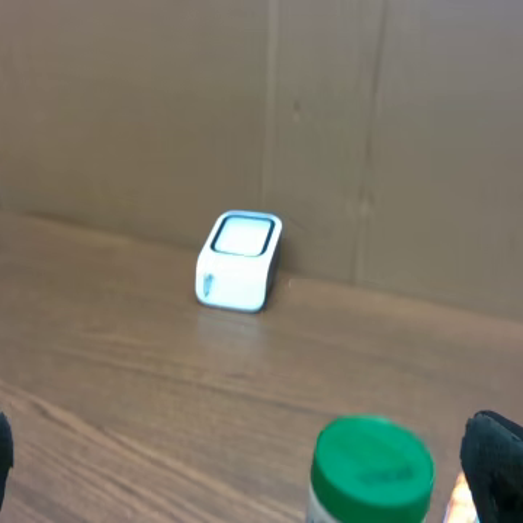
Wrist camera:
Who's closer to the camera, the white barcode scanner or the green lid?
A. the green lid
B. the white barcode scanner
A.
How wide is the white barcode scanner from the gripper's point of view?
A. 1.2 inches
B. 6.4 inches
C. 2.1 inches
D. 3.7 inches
D.
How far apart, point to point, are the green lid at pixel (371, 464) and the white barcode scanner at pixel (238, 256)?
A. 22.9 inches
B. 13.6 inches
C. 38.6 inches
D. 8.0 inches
B.
